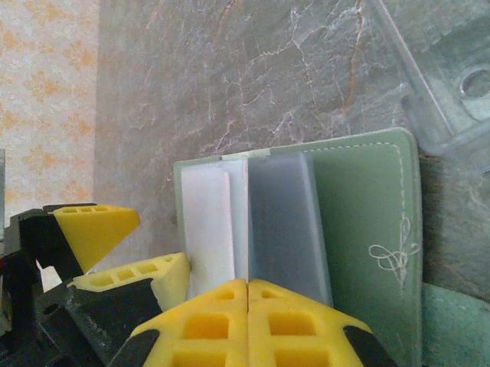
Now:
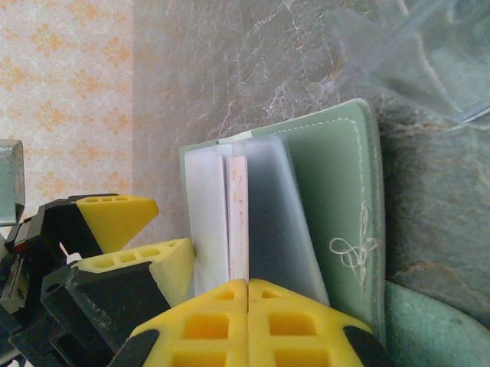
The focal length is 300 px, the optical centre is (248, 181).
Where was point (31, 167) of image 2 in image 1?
out of view
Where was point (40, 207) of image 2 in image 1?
[11, 218]
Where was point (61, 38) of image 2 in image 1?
[16, 36]
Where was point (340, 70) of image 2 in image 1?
[350, 106]
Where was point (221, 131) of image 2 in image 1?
[218, 146]
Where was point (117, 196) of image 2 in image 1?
[96, 206]
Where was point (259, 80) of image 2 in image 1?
[265, 104]
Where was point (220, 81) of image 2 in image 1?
[217, 100]
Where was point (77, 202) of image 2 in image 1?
[54, 212]
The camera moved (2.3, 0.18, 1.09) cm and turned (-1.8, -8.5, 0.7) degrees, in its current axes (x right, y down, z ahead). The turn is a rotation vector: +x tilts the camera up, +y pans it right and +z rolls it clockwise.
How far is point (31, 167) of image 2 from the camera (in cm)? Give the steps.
Match in image 1: out of view, so can't triangulate
Depth by eye ≈ 59.7 cm
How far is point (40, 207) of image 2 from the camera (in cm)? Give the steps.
Match in image 1: (11, 218)
Lens distortion: small
With the camera's turn undone = (11, 218) rotated by (1.8, 8.5, -0.7) degrees = (77, 208)
Disparity in x = 77 - 40 = 37 px
Pixels from centre = 77 - 248 = -171 px
Depth = (focal length · move right - pixels from centre · move ahead) / disparity = (300 · 2.3 - (-171) · 1.09) / 37 = (690 - (-186.39)) / 37 = 876.39 / 37 = 23.7 cm
